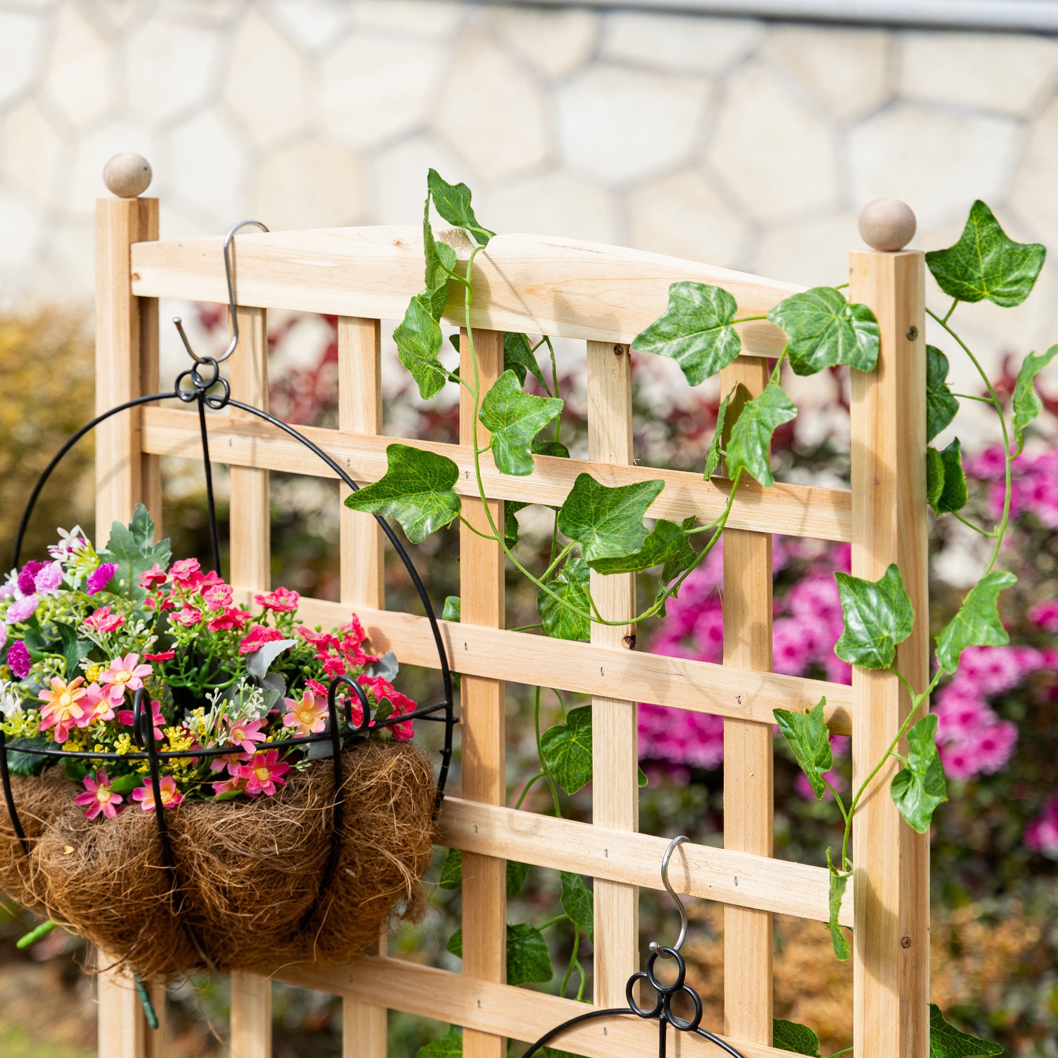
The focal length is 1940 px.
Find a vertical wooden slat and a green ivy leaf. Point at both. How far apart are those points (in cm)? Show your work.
Vertical wooden slat: pixel (747, 753), depth ≈ 130.9 cm
Green ivy leaf: pixel (987, 262), depth ≈ 121.0 cm
Gap across the image ≈ 34.7 cm
Depth gap = 130.9 − 121.0 = 9.9 cm
Distance = √(gap across the image² + depth gap²) = √(34.7² + 9.9²) = 36.1 cm
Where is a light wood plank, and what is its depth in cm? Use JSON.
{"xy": [502, 486], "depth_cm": 135.6}
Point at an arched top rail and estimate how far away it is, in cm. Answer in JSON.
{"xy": [501, 278], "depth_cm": 132.4}
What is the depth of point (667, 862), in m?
1.318
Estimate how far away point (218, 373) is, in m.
1.457
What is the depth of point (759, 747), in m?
1.304
